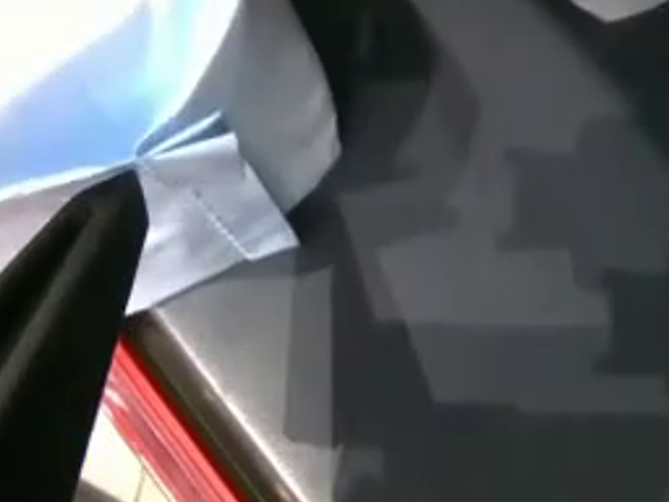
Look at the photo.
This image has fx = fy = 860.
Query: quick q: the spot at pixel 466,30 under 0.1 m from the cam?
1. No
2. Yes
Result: 1. No
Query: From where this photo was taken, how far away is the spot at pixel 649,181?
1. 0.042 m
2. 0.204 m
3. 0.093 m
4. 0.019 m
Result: 2. 0.204 m
